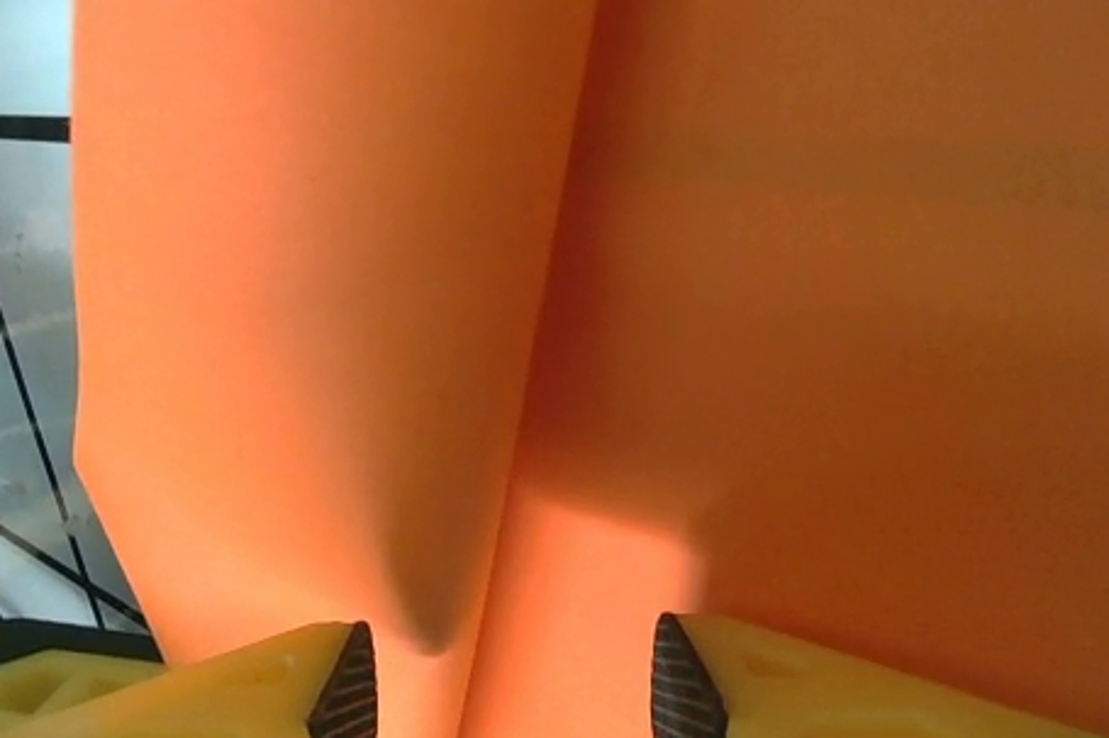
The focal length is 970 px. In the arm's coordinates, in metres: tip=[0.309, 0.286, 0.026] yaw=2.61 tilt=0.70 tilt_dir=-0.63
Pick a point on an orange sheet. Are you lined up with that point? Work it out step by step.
Orange sheet: pixel (920, 174)
Where the gripper would land if it went straight down: (588, 601)
Error right in the image ≈ 0.027 m
Error up in the image ≈ 0.051 m
Image right, in the arm's axes = (cos(yaw), sin(yaw)) = (cos(2.61), sin(2.61)) = (-0.862, 0.507)
Image up, in the arm's axes = (-sin(yaw), cos(yaw)) = (-0.507, -0.862)
Move = error right × image right + error up × image up = 0.027 × (-0.862, 0.507) + 0.051 × (-0.507, -0.862) = (-0.049, -0.030) m
New position = tip + move = (0.309, 0.286) + (-0.049, -0.030) = (0.260, 0.256) m
Length of the move = √((-0.049)² + (-0.030)²) = 0.057 m
Lined up (within 0.02 m)? 0.057 ≥ 0.02, so no
